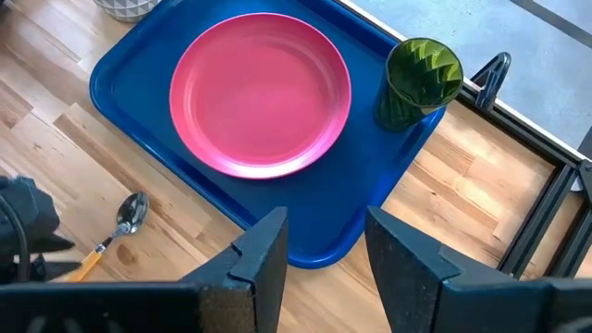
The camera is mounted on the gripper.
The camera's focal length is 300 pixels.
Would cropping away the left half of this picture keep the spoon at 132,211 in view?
no
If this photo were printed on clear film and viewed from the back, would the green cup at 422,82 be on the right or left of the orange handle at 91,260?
left
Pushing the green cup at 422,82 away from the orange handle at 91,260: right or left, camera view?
right
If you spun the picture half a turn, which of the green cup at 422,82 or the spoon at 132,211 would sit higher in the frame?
the spoon
